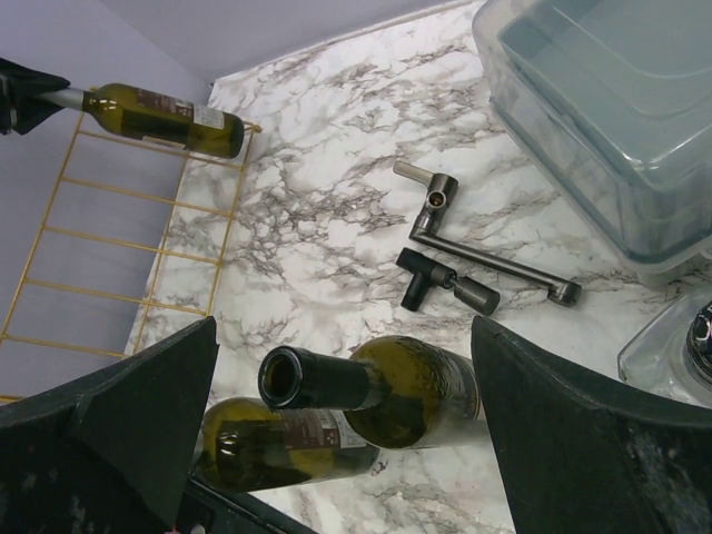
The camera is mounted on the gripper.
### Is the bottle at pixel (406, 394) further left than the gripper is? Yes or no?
no

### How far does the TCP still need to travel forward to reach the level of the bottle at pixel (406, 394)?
29 mm

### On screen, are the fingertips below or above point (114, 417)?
above

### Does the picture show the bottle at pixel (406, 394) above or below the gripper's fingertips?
below

